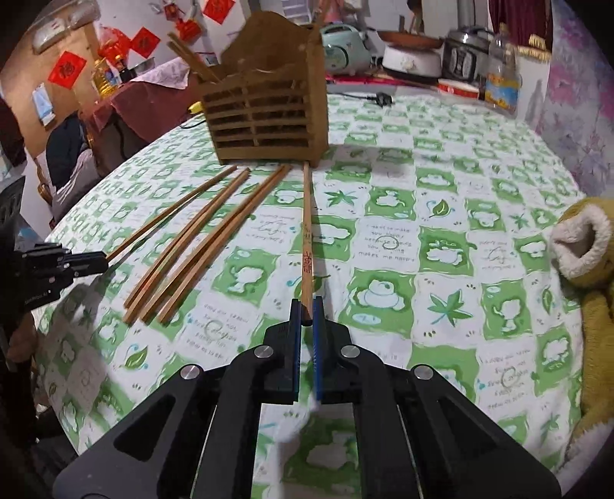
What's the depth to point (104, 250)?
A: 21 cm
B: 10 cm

A: 21 cm

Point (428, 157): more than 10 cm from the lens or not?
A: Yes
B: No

A: Yes

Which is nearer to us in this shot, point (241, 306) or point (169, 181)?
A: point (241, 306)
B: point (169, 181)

A: point (241, 306)

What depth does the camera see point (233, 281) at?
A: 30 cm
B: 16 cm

B: 16 cm

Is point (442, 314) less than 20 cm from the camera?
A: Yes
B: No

A: Yes

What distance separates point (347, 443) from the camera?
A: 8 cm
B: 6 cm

A: 8 cm

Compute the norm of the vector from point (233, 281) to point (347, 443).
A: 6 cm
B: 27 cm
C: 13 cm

C: 13 cm

